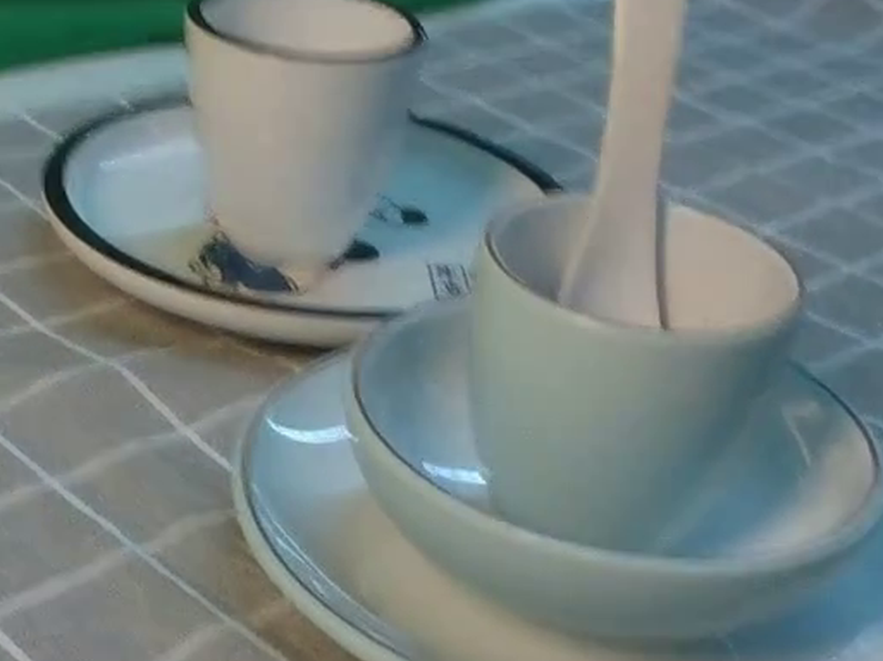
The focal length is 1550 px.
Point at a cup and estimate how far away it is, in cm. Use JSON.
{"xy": [303, 54], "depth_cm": 47.6}
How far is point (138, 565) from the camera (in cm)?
39.8
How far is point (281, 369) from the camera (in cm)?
48.6
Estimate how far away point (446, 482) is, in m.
0.422
